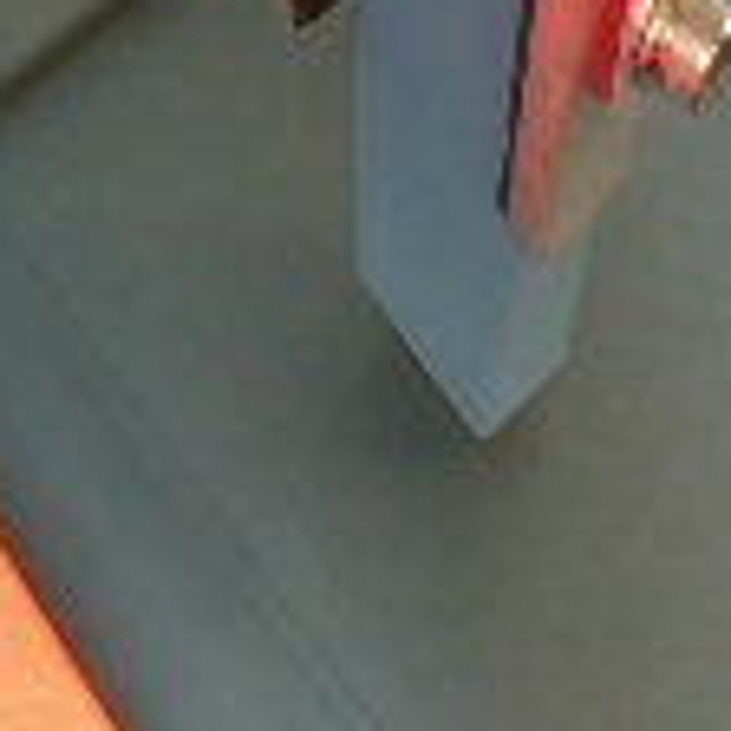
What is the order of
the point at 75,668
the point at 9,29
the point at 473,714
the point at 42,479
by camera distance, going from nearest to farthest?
the point at 75,668
the point at 473,714
the point at 42,479
the point at 9,29

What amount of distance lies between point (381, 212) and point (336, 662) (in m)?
0.061

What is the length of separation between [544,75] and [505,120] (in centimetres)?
2.1

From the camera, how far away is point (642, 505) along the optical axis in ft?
0.641

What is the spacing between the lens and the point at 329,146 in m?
0.234

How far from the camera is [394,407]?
206 millimetres

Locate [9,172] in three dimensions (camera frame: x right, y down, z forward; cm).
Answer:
(-8.2, -3.3, 23.4)

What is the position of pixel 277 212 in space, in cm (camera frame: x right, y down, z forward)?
(-1.9, -2.6, 22.6)

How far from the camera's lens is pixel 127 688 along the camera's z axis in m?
0.185

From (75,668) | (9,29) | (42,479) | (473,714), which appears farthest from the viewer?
(9,29)

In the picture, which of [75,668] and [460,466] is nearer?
[75,668]

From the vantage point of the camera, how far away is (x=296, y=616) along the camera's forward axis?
18.9 cm

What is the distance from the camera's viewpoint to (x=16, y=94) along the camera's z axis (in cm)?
24.0

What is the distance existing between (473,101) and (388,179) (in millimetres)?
31

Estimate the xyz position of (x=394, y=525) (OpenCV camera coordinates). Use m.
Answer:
(0.006, 0.022, 0.195)

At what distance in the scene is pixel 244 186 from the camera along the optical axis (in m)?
0.230

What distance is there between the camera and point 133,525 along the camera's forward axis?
0.197 metres

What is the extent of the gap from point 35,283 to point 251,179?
0.164ft

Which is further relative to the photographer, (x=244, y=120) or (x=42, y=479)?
(x=244, y=120)

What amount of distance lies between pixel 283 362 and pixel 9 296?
61mm

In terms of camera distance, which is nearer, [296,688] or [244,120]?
[296,688]

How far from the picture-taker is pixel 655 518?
19.4 centimetres

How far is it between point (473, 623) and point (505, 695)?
0.011 metres
